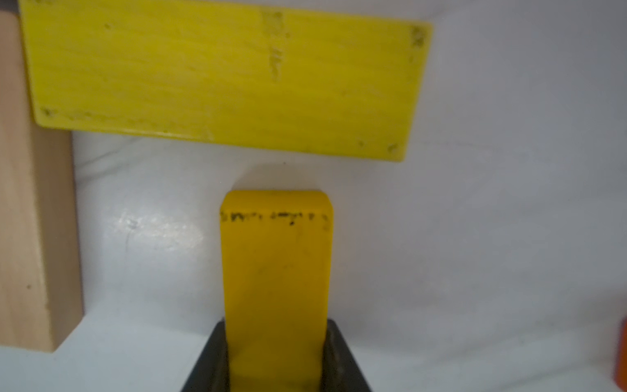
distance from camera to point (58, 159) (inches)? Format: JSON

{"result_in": 2.5}

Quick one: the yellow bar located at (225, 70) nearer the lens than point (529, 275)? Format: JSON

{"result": true}

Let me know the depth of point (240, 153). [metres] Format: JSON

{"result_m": 0.077}

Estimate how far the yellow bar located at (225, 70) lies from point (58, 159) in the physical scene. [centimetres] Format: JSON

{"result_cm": 5.3}

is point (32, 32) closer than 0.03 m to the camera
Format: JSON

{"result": false}

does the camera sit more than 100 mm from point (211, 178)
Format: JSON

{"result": false}

